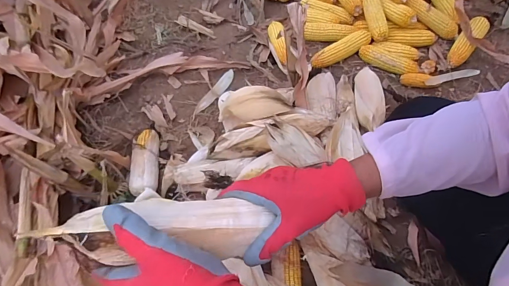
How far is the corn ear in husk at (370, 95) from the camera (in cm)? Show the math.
Endpoints: (366, 66), (371, 131)
Real span ≈ 17.5 cm
Apparent span = √((371 − 366)² + (131 − 66)²) = 65 px
Focal length ≈ 320 px
Distance = focal length × real span / apparent span = 320 × 17.5 / 65 = 86.2 cm
